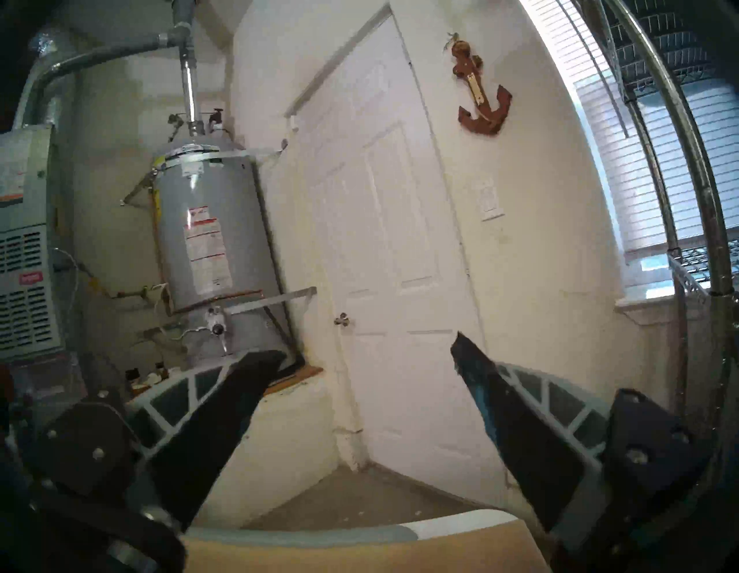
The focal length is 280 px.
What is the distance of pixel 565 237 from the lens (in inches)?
26.33

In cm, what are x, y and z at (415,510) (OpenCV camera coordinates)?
(21.9, 104.2, 112.6)

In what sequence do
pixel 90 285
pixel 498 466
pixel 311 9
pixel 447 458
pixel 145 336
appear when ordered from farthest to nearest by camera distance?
pixel 145 336, pixel 90 285, pixel 311 9, pixel 447 458, pixel 498 466

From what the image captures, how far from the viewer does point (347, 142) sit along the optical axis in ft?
4.094

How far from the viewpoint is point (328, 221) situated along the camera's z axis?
143.5cm

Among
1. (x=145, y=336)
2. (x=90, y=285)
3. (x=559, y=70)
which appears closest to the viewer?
(x=559, y=70)

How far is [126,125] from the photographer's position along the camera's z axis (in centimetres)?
166.1

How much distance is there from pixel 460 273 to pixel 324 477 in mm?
1397

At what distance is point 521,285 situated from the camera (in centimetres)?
77.7

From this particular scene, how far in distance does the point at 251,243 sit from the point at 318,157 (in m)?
0.626

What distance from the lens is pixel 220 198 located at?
1.502 meters

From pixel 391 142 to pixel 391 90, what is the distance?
19.6cm

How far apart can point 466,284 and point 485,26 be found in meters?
0.794

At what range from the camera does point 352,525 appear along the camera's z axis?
1.103m

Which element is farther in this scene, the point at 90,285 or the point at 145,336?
the point at 145,336

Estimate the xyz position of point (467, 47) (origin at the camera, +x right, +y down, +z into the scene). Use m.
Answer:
(0.295, -0.678, 0.725)

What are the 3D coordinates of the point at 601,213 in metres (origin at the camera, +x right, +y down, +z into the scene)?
(0.566, -0.156, 0.601)

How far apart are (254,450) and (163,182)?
150.3 centimetres

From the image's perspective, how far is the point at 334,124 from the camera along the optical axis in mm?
1287

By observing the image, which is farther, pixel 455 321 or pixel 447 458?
pixel 447 458

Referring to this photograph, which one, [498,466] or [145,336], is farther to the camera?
[145,336]

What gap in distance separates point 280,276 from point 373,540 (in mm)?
1694

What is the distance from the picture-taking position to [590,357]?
2.155 feet
